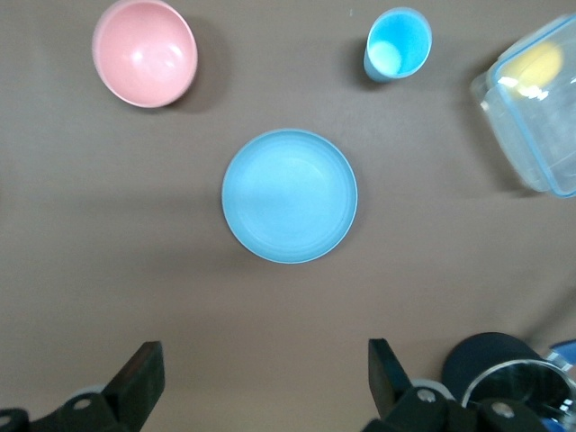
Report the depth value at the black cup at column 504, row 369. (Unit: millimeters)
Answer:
524 mm
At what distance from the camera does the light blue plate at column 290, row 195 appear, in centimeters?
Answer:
53.4 cm
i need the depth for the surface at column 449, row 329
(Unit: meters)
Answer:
0.566 m
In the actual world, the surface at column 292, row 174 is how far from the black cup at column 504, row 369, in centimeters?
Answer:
43.8 cm
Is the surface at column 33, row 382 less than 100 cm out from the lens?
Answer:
yep
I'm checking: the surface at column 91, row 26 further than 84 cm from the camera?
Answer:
nope
